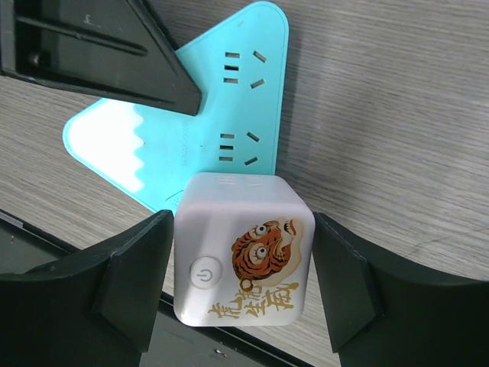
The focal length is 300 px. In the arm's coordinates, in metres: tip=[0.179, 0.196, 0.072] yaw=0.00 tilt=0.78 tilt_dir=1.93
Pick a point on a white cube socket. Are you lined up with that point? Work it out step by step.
White cube socket: pixel (245, 225)
Where the gripper would land, going straight down: (240, 219)
Error right in the picture ≈ 0.013 m
Error up in the picture ≈ 0.006 m
Picture right, in the arm's axes = (cos(yaw), sin(yaw)) = (cos(0.00), sin(0.00)) = (1.000, 0.000)
Picture up, in the arm's axes = (-sin(yaw), cos(yaw)) = (0.000, 1.000)
Move = error right * picture right + error up * picture up = 0.013 * (1.000, 0.000) + 0.006 * (0.000, 1.000) = (0.013, 0.006) m
Target = tip + move = (0.179, 0.196) + (0.013, 0.006) = (0.192, 0.202) m
Distance to move = sqrt(0.013^2 + 0.006^2) = 0.014 m
Lined up (within 0.02 m)? 0.014 < 0.02, so yes
